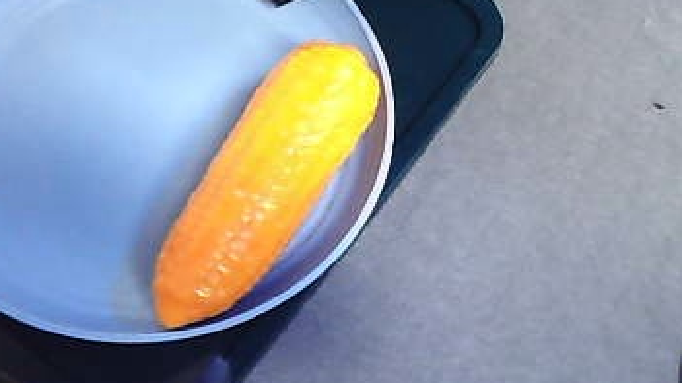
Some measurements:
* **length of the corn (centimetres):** 13.4
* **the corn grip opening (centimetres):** 4.3
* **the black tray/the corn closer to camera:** corn
